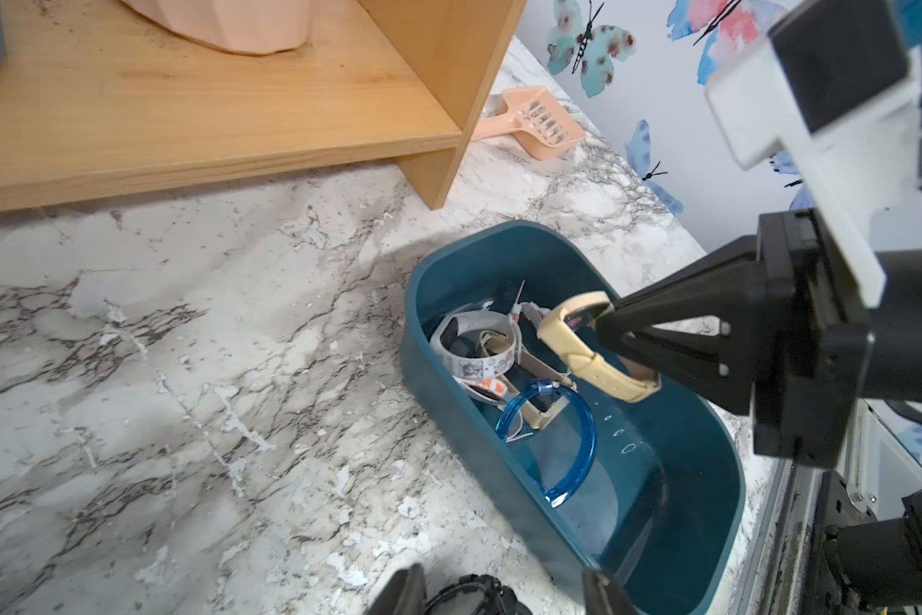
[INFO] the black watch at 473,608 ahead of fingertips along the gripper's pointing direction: 5.4cm
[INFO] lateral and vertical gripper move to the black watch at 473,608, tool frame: left: 1.2cm, down: 8.9cm
